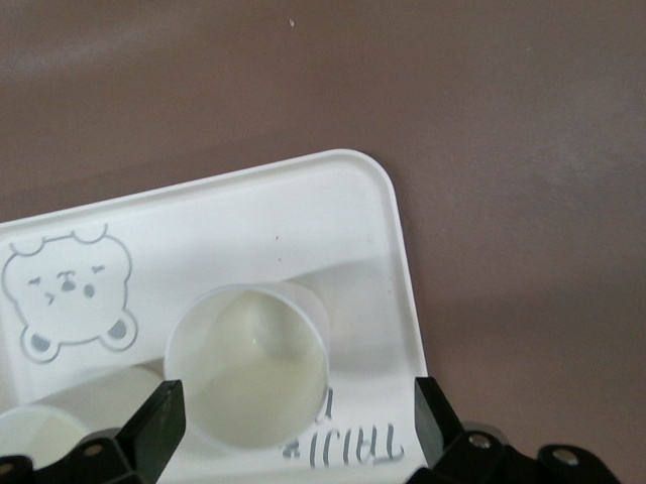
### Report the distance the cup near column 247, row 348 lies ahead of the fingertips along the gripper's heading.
3.4 in

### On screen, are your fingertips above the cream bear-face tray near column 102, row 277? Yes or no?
no

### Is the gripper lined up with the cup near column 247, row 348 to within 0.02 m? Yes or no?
no

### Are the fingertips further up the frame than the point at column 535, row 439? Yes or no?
yes

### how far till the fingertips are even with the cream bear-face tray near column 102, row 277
4.6 in

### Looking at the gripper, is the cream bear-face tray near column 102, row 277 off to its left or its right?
left

